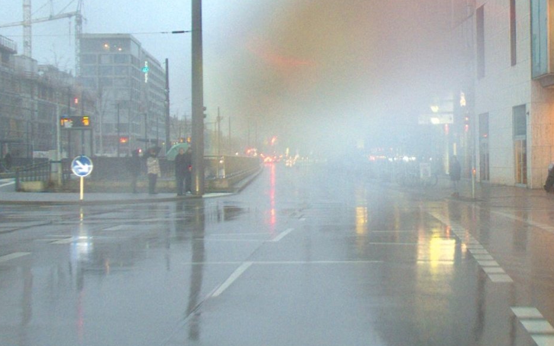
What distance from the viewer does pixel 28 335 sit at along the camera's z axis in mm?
29414

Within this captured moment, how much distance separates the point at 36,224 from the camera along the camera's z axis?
98.0 ft

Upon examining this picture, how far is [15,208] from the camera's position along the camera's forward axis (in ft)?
97.6

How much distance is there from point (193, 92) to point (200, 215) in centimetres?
440

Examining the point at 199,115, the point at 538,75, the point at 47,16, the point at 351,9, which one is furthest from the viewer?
the point at 351,9

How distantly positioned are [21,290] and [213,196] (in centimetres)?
780

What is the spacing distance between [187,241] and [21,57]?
9310 mm

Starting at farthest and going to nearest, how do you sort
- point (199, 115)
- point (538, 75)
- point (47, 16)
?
point (538, 75), point (199, 115), point (47, 16)

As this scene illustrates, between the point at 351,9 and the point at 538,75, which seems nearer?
the point at 538,75

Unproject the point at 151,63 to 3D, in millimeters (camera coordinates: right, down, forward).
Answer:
(-3879, -3250, 30335)

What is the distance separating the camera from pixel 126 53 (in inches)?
1184

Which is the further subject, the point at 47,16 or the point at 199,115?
the point at 199,115

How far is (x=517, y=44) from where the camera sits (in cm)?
4307

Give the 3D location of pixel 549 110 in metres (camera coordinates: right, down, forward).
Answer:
(11.82, -2.58, 40.74)

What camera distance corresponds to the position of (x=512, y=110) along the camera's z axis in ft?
145

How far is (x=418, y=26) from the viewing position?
46.5 m

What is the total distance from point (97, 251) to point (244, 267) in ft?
60.7

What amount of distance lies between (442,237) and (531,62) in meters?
10.2

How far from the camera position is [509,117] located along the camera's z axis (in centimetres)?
4571

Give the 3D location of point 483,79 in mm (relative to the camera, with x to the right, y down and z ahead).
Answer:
(10086, -4382, 46320)

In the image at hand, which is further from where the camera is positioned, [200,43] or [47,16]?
[200,43]

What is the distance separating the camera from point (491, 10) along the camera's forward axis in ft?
158

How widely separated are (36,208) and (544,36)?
69.8 ft
